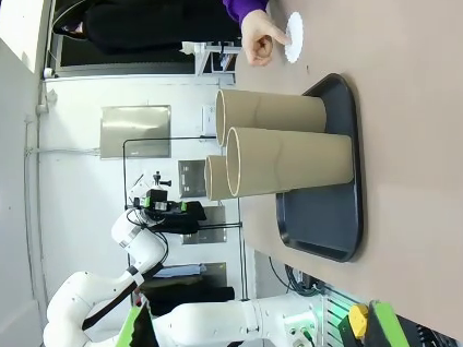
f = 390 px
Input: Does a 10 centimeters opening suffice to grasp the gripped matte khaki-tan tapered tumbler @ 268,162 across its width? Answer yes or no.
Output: Yes
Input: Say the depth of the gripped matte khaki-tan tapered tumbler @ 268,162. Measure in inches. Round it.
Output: Close to 18 inches.
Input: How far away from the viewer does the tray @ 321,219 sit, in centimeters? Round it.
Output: It's 62 centimeters away.
